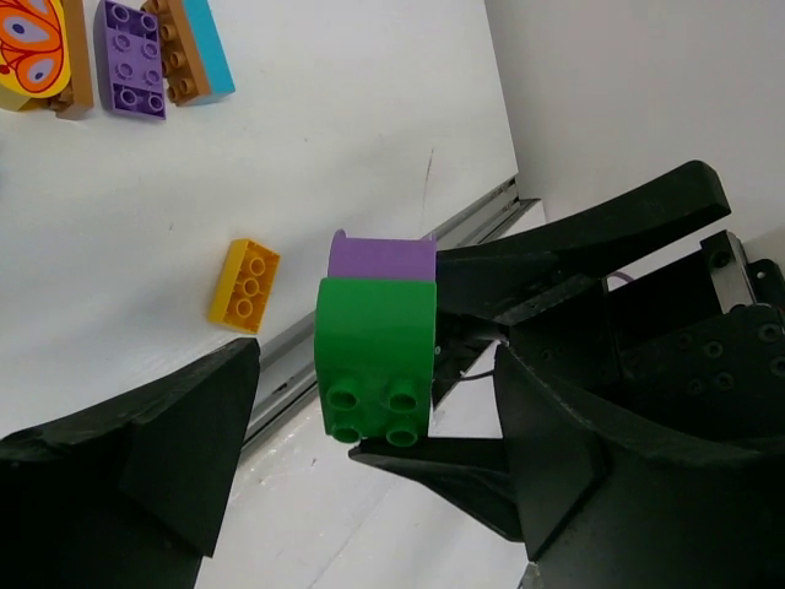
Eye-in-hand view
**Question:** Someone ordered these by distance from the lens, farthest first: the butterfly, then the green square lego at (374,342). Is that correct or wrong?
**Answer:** correct

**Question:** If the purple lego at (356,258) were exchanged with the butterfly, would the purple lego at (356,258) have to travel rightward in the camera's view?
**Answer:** no

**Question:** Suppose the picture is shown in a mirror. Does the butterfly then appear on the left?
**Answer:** no

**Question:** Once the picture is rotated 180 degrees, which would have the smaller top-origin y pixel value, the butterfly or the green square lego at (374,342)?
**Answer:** the green square lego

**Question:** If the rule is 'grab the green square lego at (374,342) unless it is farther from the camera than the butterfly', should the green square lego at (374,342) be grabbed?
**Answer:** yes

